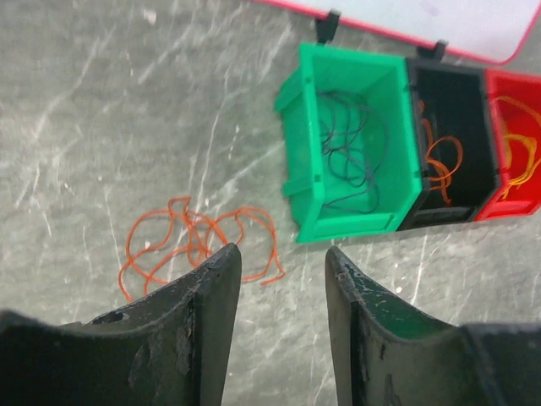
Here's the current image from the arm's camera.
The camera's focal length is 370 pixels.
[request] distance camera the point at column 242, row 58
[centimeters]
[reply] 39.3 centimeters, roughly.
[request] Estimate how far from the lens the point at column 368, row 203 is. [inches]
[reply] Estimated at 16.4 inches.
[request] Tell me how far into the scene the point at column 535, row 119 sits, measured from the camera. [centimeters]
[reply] It's about 45.7 centimeters away.
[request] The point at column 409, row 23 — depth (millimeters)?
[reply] Close to 423 millimeters.
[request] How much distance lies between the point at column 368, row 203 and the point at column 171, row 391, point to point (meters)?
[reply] Estimated: 0.376 meters.
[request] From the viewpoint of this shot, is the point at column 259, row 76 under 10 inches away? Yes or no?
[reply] no
